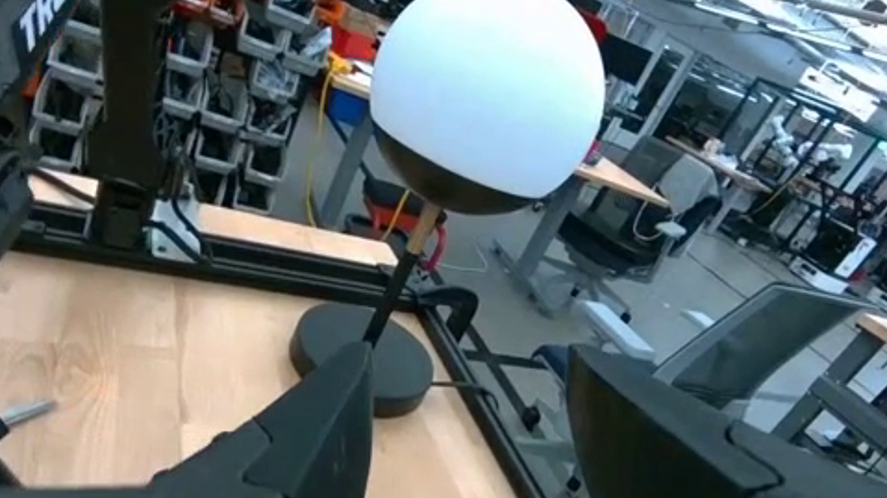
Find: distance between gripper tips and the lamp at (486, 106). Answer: about 369mm
